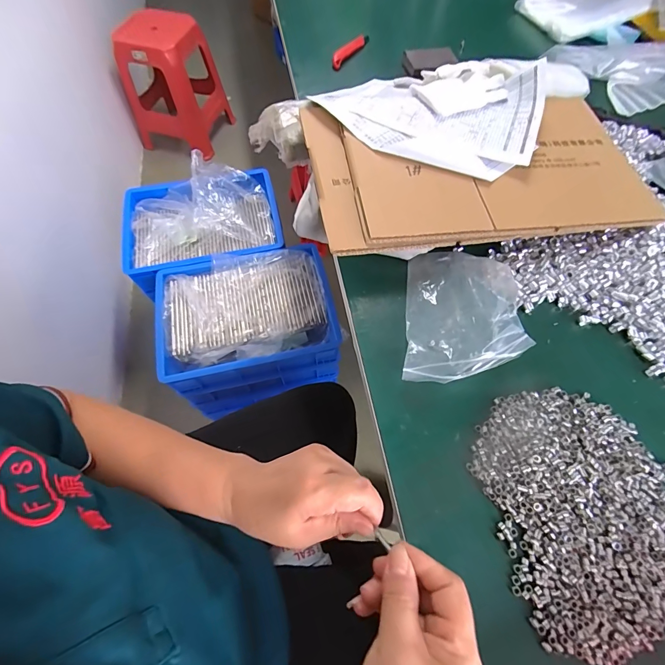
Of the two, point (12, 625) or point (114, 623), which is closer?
point (12, 625)

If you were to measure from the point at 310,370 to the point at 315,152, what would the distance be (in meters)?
0.522

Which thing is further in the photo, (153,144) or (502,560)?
(153,144)

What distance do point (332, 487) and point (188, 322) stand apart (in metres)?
0.686

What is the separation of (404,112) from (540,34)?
59.0cm

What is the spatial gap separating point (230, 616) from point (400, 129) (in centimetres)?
59.9

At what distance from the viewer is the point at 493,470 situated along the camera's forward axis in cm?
36.4

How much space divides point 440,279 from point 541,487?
0.849 feet

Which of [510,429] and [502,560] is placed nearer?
[502,560]

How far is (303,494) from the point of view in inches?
10.14

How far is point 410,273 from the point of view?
486mm

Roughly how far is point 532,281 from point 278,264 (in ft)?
1.908

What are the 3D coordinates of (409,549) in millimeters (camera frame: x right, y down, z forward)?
(57, 160, 260)

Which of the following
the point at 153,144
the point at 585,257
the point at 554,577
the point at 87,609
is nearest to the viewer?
the point at 87,609

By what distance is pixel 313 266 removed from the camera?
893 millimetres

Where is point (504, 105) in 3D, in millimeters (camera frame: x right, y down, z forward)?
(270, -357, 555)

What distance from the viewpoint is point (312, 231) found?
0.484 m

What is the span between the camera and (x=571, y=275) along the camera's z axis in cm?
47.2

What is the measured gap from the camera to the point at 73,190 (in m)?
0.896

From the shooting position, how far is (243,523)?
0.289m

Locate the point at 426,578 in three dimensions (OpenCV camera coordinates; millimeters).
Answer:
(66, 173, 249)

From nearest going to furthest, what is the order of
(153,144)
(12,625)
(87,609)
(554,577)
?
(12,625) < (87,609) < (554,577) < (153,144)

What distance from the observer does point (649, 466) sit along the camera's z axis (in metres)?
0.374
